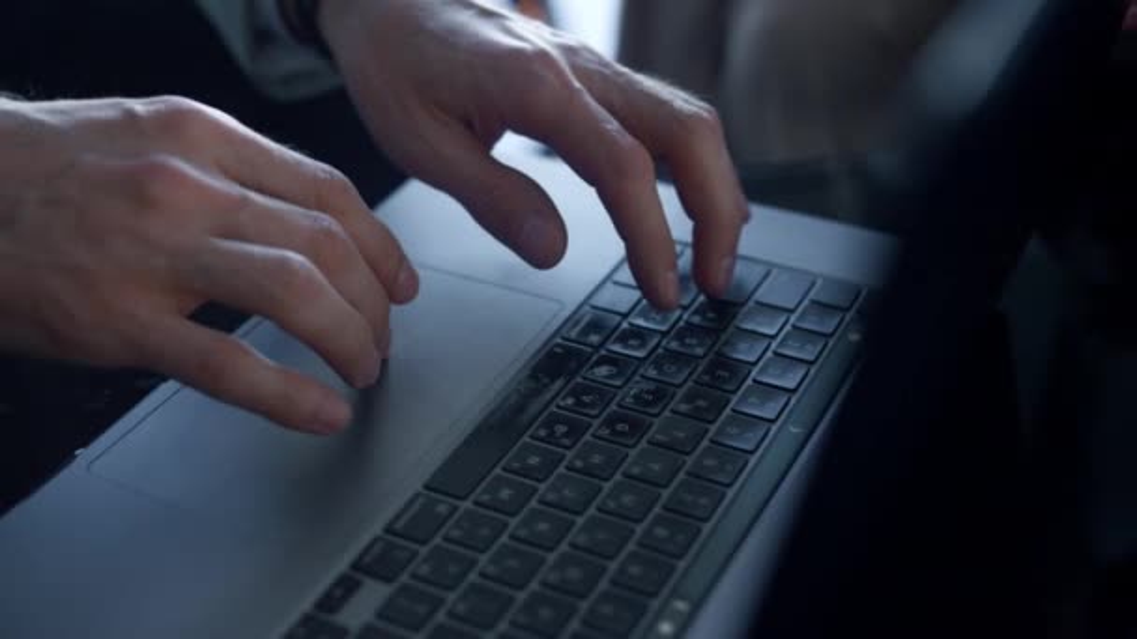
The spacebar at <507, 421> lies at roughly 61 cm from the camera.
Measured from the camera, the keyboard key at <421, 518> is 57 cm away.
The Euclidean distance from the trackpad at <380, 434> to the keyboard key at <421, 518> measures 5 cm.
